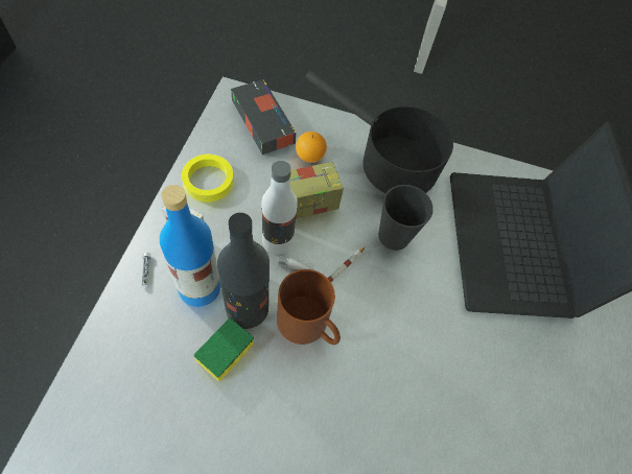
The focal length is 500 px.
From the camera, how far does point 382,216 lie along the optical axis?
91.7 cm

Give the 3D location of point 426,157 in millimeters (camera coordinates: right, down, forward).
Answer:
(242, -175, 1100)

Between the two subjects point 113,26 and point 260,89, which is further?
point 113,26

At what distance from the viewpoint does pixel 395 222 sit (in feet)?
2.89

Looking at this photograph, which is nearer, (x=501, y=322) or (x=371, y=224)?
(x=501, y=322)

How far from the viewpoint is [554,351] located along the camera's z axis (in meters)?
0.91

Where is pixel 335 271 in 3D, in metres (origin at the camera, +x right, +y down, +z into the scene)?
(0.037, 0.065, 0.938)

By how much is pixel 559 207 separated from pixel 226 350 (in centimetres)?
71.7

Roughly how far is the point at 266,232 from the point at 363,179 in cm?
27.2

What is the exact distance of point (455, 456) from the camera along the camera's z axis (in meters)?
0.81

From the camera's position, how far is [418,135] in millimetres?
1101

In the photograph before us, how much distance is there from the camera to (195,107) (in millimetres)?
2236

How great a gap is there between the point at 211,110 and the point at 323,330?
22.21 inches

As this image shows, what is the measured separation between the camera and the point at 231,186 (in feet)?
3.32

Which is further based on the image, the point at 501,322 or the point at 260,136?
the point at 260,136

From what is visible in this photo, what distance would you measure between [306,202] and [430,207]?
0.757ft

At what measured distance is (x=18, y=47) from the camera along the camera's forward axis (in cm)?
231.3
